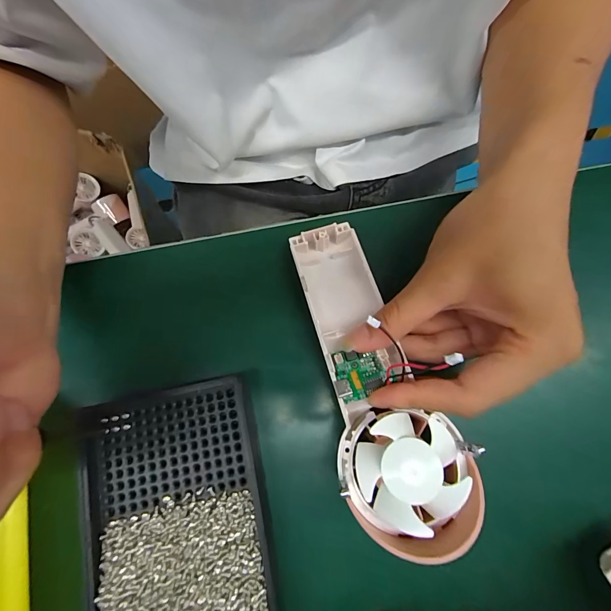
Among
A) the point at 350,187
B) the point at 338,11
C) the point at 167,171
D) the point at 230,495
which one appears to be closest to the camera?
the point at 230,495

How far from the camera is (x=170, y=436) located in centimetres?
18.2

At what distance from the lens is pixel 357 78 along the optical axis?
0.281m

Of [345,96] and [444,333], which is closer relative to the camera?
[444,333]

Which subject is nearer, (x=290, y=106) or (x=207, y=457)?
(x=207, y=457)

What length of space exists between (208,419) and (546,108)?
0.242 meters

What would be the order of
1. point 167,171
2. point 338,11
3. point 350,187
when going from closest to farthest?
point 338,11 < point 350,187 < point 167,171

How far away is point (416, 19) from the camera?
0.840 ft

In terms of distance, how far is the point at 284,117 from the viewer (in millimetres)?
302

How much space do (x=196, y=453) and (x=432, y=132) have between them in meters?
0.363

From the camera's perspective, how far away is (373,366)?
0.585ft

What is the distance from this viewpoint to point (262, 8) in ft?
0.747

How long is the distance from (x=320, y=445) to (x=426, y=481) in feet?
0.323

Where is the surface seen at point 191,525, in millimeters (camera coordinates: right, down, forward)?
(-59, 114, 169)

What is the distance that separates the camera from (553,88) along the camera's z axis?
0.171 metres

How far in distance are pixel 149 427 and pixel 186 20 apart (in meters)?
0.266

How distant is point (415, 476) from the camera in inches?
5.53

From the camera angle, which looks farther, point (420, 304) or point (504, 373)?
point (420, 304)

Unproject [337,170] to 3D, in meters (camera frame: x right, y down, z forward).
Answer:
(0.031, -0.132, 0.317)

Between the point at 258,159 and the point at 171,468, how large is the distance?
286 millimetres

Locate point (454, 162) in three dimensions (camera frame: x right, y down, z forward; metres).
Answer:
(0.159, -0.153, 0.347)

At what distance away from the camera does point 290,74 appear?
284 millimetres

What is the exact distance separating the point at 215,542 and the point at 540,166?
0.807 ft
